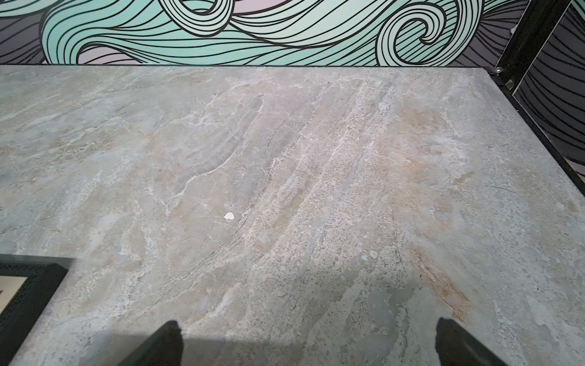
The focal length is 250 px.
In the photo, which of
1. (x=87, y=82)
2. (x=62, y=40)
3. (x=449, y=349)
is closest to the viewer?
(x=449, y=349)

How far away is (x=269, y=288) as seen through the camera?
7.17 inches

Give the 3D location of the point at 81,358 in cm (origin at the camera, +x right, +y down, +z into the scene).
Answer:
(-12.9, 10.1, 16.3)

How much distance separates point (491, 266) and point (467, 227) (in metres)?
0.032

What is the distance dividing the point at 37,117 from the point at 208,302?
33.1cm

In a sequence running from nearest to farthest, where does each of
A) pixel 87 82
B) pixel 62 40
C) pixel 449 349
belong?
pixel 449 349
pixel 87 82
pixel 62 40

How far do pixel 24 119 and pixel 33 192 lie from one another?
136 millimetres

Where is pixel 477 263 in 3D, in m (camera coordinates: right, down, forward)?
(0.139, 0.056, 0.183)

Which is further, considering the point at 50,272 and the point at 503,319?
the point at 50,272

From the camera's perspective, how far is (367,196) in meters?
0.229

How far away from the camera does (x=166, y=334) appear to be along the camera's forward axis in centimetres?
8.3

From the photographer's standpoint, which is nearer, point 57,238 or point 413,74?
point 57,238

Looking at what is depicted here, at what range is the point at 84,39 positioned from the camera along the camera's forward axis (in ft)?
1.432

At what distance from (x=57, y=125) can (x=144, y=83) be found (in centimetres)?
11.1

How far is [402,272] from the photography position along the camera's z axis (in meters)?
0.183

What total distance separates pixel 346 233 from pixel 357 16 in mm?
319

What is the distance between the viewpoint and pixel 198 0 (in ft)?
1.259

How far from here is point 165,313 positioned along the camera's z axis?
17.7 centimetres

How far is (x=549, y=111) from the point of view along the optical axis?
1.088 ft

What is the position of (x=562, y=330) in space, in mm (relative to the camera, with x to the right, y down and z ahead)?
(173, 89, 152)

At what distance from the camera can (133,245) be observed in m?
0.211

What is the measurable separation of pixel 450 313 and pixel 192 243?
0.635 ft

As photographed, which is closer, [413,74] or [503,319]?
[503,319]
